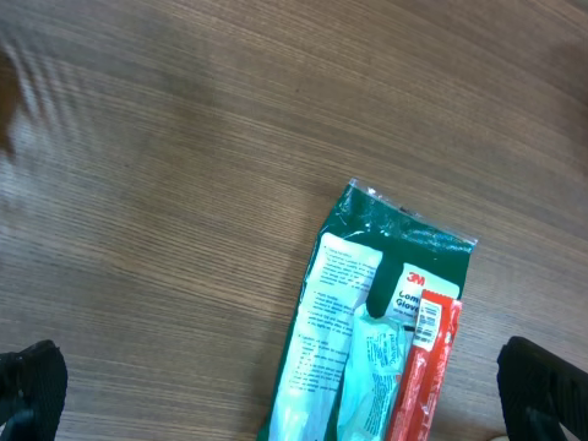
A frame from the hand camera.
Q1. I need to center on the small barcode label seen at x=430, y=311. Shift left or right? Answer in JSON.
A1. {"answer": "right"}

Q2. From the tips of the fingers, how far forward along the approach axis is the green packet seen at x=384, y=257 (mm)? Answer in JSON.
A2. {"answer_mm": 198}

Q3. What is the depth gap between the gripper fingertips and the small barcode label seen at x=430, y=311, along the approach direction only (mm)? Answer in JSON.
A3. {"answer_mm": 154}

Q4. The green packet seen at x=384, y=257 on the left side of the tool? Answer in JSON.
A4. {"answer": false}

